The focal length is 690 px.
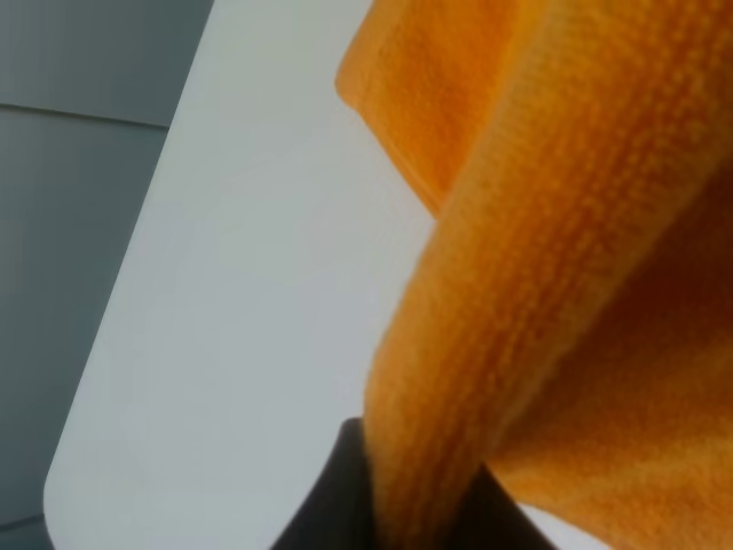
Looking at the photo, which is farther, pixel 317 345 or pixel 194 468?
pixel 194 468

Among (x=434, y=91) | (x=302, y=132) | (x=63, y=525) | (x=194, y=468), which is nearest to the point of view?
(x=434, y=91)

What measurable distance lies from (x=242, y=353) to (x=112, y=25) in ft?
0.860

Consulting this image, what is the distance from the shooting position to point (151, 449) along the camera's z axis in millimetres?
380

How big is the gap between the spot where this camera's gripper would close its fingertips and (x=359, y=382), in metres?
0.151

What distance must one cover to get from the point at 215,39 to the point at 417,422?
28.0 cm

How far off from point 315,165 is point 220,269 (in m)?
0.080

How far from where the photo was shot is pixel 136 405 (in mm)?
388

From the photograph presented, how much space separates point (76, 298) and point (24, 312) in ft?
0.127

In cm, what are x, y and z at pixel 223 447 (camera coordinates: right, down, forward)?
(-7.2, 8.1, 33.6)

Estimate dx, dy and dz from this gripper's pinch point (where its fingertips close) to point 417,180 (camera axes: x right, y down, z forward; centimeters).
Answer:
(1.1, -6.3, 10.6)

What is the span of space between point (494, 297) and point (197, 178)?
10.85 inches

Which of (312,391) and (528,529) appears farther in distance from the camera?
(312,391)

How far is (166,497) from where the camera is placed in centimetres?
37.2

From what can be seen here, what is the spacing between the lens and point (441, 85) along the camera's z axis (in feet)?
0.734

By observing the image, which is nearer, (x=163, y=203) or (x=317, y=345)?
(x=317, y=345)

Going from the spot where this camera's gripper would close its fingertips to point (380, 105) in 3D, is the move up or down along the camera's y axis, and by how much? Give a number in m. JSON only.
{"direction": "up", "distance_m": 0.089}

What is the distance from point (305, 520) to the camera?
0.290ft

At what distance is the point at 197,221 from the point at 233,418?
0.318 feet

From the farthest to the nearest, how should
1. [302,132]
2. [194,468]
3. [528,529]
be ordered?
[194,468] → [302,132] → [528,529]

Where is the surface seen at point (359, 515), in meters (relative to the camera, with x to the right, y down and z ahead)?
(-0.002, 0.030, 0.089)

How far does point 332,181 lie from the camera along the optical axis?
27.8cm

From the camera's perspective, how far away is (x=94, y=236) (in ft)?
1.786

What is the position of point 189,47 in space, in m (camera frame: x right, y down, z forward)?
(-0.129, -0.163, 0.492)

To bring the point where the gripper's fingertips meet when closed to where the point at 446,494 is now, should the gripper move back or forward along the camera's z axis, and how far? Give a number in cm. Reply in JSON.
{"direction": "back", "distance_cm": 3.2}

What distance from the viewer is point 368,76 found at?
23.8 cm

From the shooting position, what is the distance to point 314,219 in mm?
286
